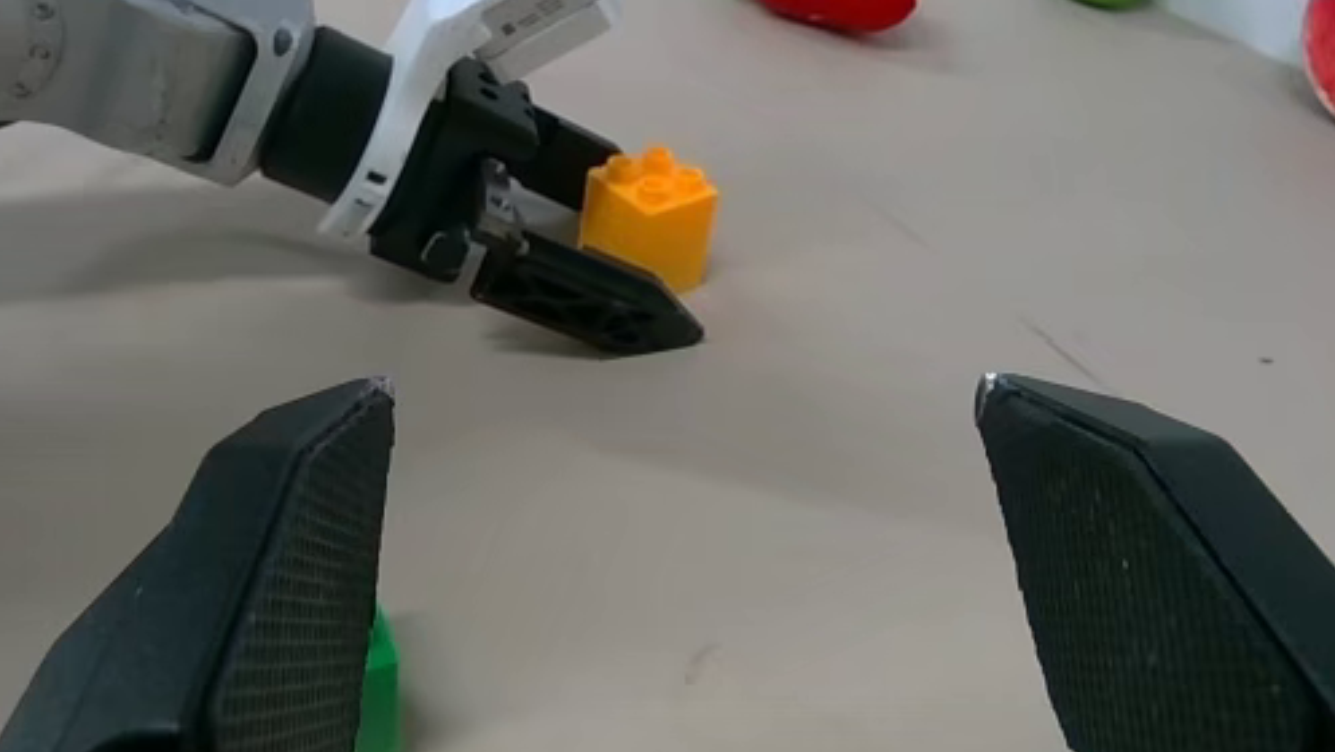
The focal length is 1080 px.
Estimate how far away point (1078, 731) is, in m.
0.084
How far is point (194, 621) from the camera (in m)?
0.063
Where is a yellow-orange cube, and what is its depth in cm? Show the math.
Location: (648, 205)
Edges: (583, 202), (710, 228)
Apparent span = sqrt((710 - 583)^2 + (228 - 202)^2) = 130 px
True span: about 4.3 cm
Distance = focal length * true span / apparent span = 1080 * 4.3 / 130 = 35.7 cm
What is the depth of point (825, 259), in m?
0.400
